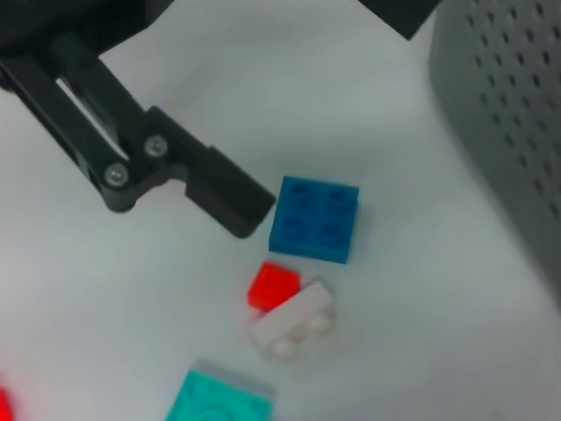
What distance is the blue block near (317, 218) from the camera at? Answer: 0.269 m
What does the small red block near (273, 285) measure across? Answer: 0.015 m
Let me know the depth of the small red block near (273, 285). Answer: 0.254 m
